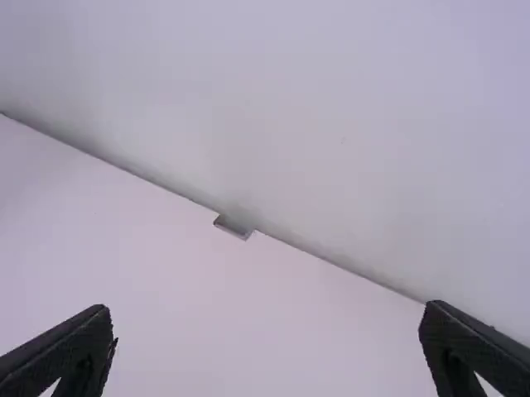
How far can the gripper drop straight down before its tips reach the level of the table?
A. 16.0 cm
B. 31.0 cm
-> B.
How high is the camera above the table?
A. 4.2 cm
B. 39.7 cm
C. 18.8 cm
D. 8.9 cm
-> B.
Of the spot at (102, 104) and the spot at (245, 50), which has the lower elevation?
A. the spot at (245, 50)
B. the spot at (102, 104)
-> B.
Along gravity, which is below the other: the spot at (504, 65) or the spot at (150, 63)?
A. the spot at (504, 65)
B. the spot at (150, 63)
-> B.
